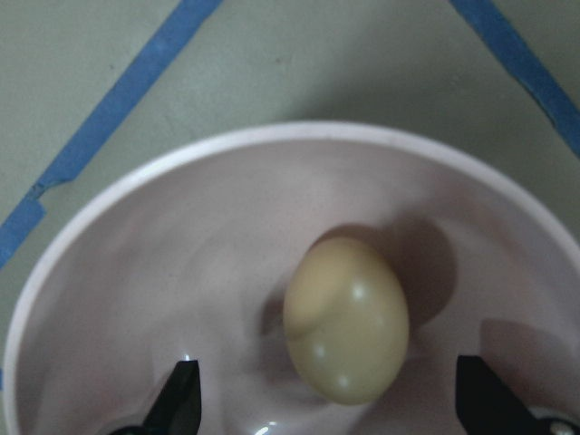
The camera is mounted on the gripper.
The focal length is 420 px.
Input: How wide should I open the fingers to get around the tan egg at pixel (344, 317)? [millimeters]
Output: 42 mm wide.
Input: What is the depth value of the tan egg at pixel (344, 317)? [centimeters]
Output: Estimated at 13.4 cm.
